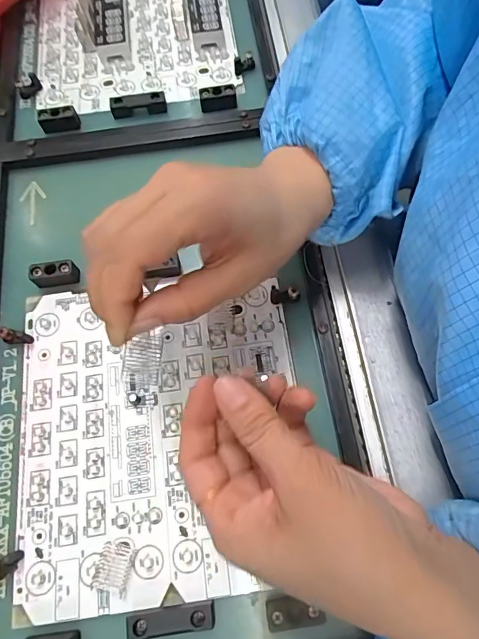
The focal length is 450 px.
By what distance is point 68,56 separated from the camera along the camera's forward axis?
406mm

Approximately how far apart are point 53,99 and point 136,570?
0.368 meters

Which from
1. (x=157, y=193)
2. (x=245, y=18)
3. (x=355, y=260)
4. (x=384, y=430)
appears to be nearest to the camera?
(x=157, y=193)

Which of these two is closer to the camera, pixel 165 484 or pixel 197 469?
pixel 197 469

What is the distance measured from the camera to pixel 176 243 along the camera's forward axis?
194 millimetres

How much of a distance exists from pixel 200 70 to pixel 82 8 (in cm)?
12.6

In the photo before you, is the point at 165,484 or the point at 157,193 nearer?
the point at 157,193

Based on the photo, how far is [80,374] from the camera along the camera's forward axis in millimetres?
301

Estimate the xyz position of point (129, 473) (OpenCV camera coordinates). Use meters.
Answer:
(-0.066, 0.093, 0.277)

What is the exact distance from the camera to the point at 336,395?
27.9cm

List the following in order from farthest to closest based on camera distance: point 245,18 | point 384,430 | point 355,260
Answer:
point 245,18, point 355,260, point 384,430

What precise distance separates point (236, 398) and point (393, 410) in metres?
0.122

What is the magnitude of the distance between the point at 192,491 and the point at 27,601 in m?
0.131

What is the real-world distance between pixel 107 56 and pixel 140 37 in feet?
0.130

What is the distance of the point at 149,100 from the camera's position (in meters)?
0.368

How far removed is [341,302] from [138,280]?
0.516 feet

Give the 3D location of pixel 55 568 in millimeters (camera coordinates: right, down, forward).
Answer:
(-104, 141, 261)

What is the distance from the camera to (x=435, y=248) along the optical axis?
0.666ft

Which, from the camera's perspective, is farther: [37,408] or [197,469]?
[37,408]

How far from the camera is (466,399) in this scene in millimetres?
194

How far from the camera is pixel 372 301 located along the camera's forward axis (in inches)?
11.75

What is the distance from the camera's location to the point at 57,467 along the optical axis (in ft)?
0.921

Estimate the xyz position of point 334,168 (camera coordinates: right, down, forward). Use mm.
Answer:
(50, -80, 237)
